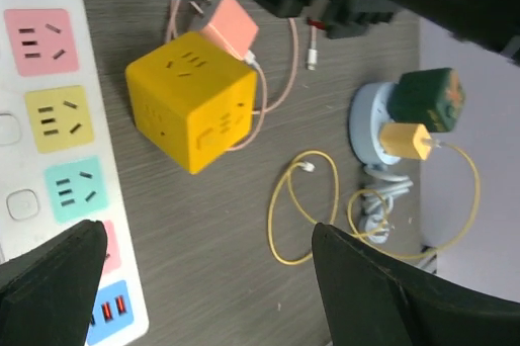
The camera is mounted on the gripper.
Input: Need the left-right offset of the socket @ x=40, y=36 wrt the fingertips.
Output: 9.0 centimetres to the left
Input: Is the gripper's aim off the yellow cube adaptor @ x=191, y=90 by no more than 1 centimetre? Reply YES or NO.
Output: NO
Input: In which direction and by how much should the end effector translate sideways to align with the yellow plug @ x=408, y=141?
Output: 21.4 centimetres to the right
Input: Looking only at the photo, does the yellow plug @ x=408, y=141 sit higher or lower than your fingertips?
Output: Higher
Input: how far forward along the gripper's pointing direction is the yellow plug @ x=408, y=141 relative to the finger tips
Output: About 22.6 centimetres
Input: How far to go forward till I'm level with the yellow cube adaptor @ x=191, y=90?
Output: About 10.7 centimetres
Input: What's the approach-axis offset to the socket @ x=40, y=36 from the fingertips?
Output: About 11.4 centimetres
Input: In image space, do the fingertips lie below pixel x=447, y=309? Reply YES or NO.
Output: NO
